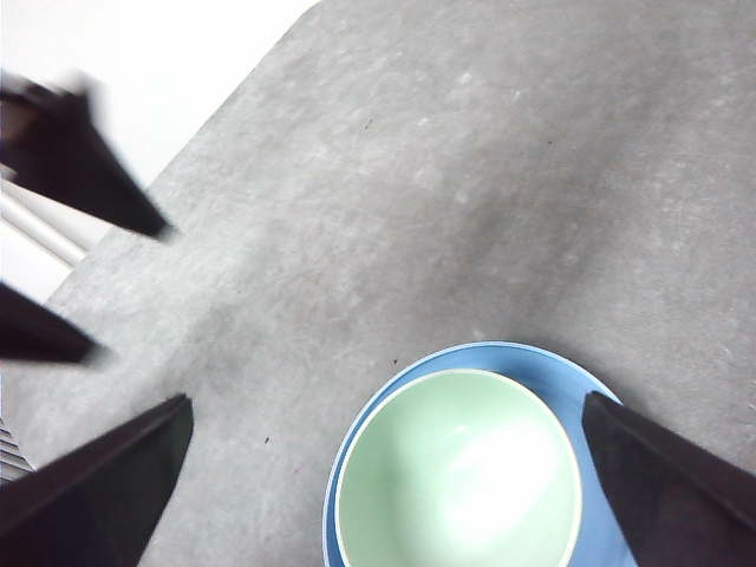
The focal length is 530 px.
How far does the hand have to reach forward to get level with the plate located at [473, 354], in mm? 216 mm
How far forward, along the gripper's axis, is the bowl located at [458, 473] from the tips of the jaws, in mm? 169 mm
how much left or right till im lined up with the bowl located at [458, 473]
Answer in mm. Right 45 mm
Along the hand's up/down axis, how far is the bowl located at [458, 473] from the gripper's pointing line, in mm? Down 165 mm
Before grasping the plate located at [473, 354], should you move the gripper right? Reply YES or NO. YES
